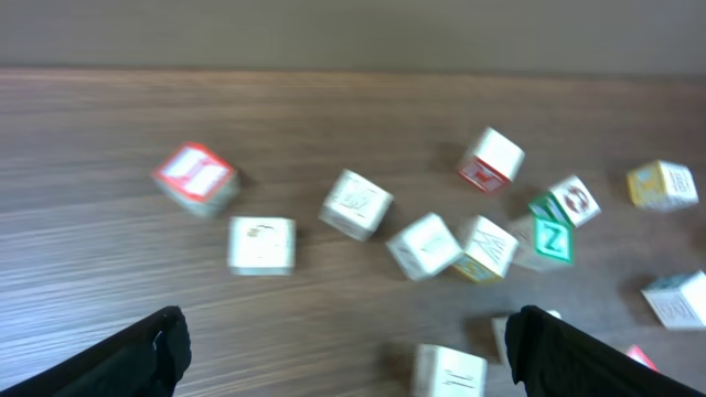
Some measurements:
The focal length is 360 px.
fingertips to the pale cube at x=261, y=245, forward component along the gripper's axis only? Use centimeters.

10.8

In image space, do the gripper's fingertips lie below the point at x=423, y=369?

no

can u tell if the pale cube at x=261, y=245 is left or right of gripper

left

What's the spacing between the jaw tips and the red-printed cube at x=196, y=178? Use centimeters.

16.1

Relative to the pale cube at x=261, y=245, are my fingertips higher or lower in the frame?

lower

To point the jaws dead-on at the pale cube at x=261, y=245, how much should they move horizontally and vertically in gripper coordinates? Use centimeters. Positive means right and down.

[-5.4, 4.6]

